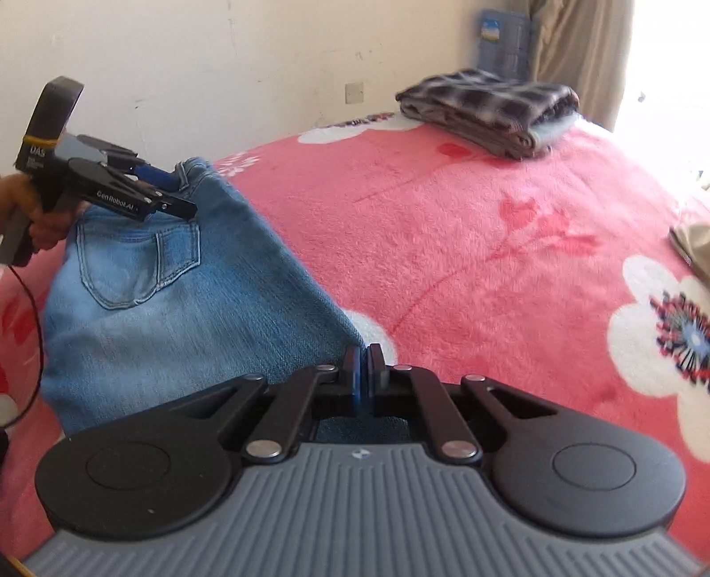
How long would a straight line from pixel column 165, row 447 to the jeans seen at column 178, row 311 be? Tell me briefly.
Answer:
Looks like 13.1 cm.
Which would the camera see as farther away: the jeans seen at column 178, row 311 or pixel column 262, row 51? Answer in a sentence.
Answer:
The more distant is pixel column 262, row 51.
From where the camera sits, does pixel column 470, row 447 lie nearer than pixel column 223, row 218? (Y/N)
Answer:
Y.
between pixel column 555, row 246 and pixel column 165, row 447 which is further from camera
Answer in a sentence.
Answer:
Pixel column 555, row 246 is farther.
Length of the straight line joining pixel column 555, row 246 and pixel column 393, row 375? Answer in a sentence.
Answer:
The distance is about 19.5 cm.
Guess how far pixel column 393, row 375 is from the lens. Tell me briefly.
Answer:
About 10.0 cm from the camera.
